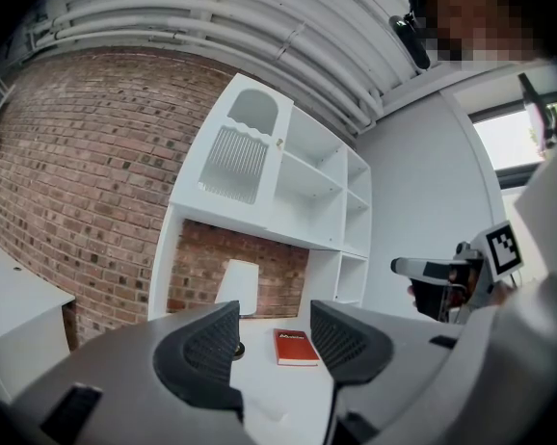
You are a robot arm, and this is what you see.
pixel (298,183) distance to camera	30.6 inches
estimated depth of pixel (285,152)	22.2 inches
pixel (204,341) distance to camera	2.6 inches
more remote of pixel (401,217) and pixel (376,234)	pixel (376,234)
